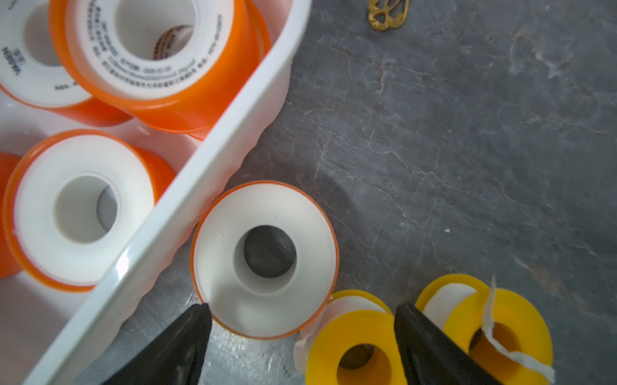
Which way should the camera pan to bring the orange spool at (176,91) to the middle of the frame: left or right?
Left
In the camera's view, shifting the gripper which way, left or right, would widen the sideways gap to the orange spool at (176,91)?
Right
